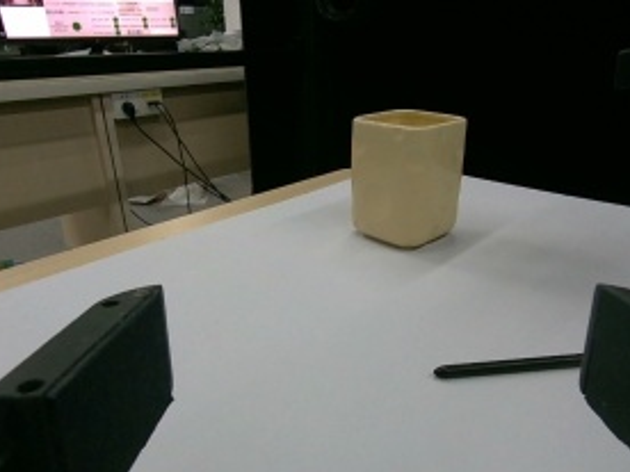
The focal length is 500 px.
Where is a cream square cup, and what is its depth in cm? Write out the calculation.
Position in the image: (407, 142)
Opposite edges: (352, 178), (459, 178)
Size in the image = 459 - 352 = 107 px
Actual size: about 9.5 cm
Distance = focal length * actual size / size in the image = 500 * 9.5 / 107 = 44.4 cm
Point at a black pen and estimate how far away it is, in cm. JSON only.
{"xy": [551, 361], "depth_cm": 29.5}
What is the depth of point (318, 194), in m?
0.602
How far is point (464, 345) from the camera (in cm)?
31.5
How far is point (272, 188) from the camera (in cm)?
154.5
